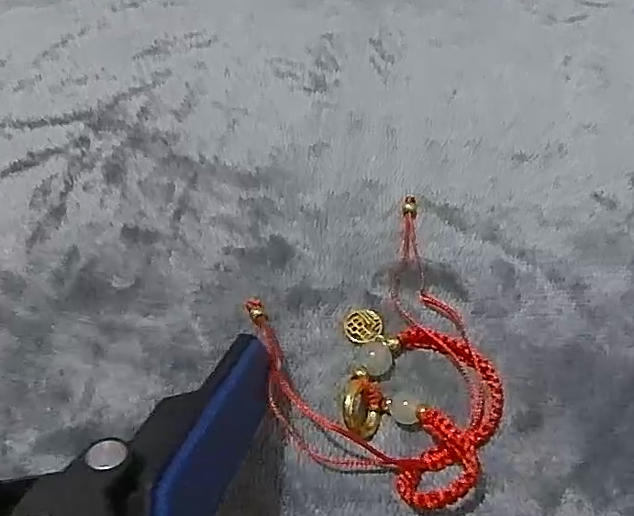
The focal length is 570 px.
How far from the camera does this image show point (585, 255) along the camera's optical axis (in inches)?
5.56

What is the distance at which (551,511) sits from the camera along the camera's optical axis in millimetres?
106

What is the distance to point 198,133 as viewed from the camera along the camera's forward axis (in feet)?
0.604

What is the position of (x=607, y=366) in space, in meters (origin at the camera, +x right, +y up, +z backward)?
(0.069, -0.028, -0.123)

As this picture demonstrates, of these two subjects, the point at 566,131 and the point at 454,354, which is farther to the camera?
the point at 566,131

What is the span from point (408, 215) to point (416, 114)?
4.3 cm

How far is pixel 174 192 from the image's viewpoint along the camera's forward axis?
0.170m

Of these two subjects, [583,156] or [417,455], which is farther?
[583,156]

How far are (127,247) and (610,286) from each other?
0.441 feet

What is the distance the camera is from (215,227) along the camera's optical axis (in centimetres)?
16.1

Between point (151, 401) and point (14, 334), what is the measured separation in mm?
50

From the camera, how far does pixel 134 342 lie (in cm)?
14.3

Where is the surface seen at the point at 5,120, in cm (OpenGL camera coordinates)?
(-13.3, 5.0, -20.5)

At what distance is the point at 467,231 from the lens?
0.151 m

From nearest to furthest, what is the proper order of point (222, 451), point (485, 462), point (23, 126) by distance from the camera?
point (222, 451) → point (485, 462) → point (23, 126)

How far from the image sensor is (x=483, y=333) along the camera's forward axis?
0.439ft

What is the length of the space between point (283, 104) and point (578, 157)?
3.91 inches

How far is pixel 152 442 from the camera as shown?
8.5 cm

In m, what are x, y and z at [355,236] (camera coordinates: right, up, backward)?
(0.010, 0.006, -0.155)

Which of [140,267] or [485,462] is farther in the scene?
[140,267]

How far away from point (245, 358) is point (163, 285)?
4.9 centimetres

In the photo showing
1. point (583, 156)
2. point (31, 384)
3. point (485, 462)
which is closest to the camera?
point (485, 462)

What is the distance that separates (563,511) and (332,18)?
19.9 cm
